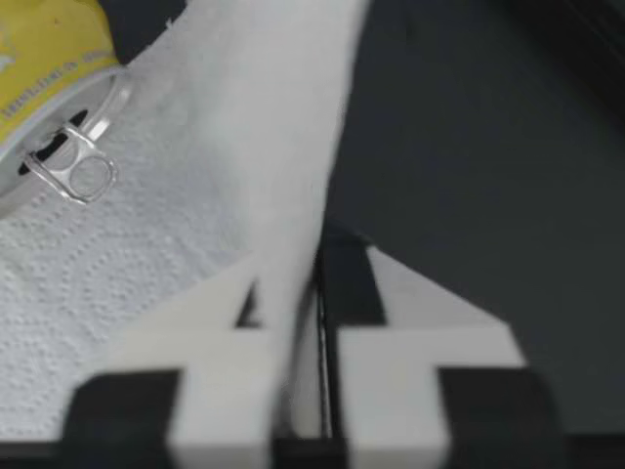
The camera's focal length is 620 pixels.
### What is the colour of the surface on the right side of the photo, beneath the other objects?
The surface is dark grey, close to black.

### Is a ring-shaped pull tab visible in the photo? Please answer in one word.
Yes

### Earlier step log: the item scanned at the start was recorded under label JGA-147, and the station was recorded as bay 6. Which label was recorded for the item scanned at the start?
Label JGA-147

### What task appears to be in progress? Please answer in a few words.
Handling a paper towel

### For this image, determine the depth of the can located at (44, 44). Give it in cm.
12.8 centimeters

